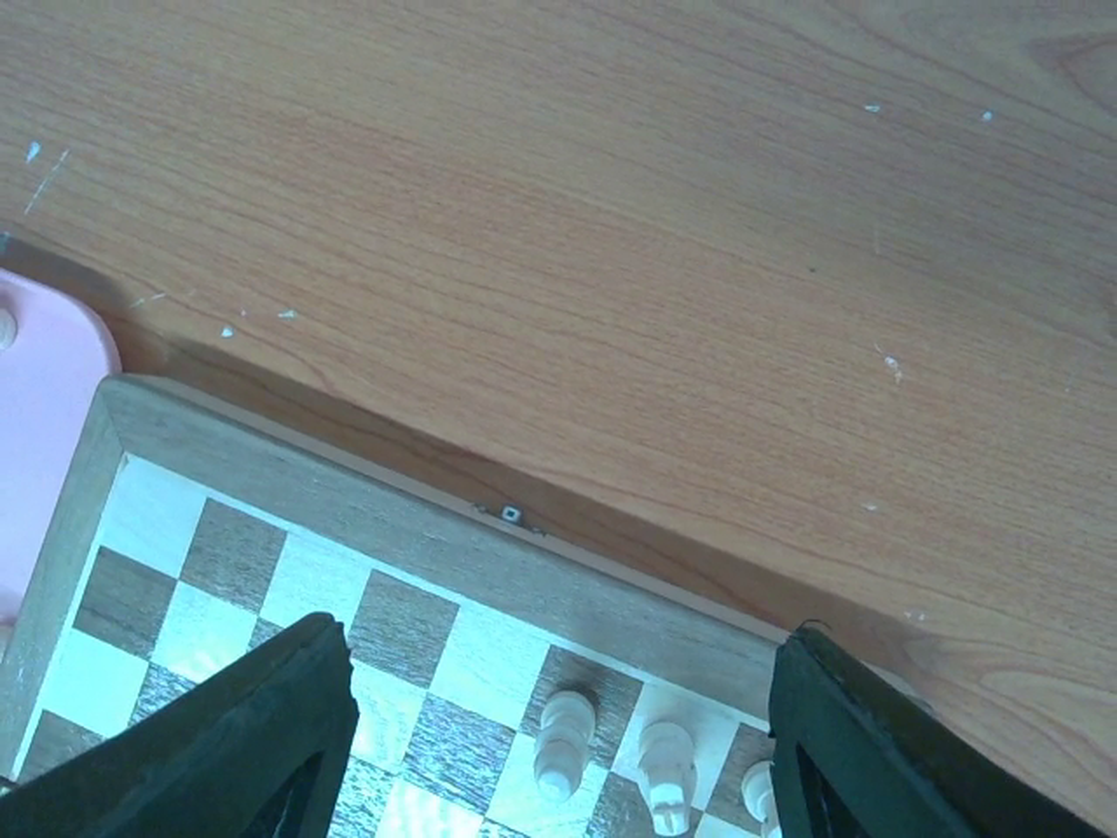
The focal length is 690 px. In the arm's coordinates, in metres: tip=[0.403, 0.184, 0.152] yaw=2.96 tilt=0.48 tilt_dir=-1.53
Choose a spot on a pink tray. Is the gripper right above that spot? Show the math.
Pink tray: pixel (60, 357)
Going straight down, the gripper lands at: (615, 526)
Gap right in the image ≈ -0.209 m
Gap up in the image ≈ 0.057 m
Image right, in the arm's axes = (cos(yaw), sin(yaw)) = (cos(2.96), sin(2.96)) = (-0.984, 0.181)
Image up, in the arm's axes = (-sin(yaw), cos(yaw)) = (-0.181, -0.984)
Move = gap right × image right + gap up × image up = -0.209 × (-0.984, 0.181) + 0.057 × (-0.181, -0.984) = (0.195, -0.094) m
Target = tip + move = (0.403, 0.184) + (0.195, -0.094) = (0.598, 0.090) m
Length of the move = √(0.195² + (-0.094)²) = 0.216 m
Lined up (within 0.02 m)? 0.216 ≥ 0.02, so no
